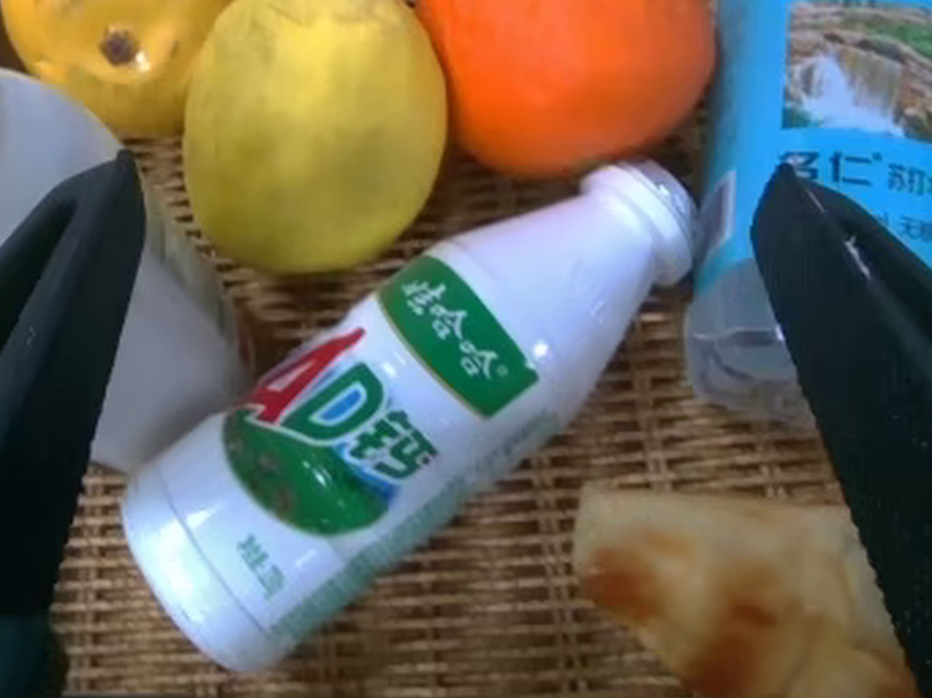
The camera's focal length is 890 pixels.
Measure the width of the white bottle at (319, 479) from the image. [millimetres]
47mm.
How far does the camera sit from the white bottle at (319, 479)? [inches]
6.9in.
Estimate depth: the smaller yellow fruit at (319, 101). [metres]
0.194m.
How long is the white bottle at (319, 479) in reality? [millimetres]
140mm.
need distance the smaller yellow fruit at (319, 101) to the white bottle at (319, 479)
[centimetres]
8.0cm.
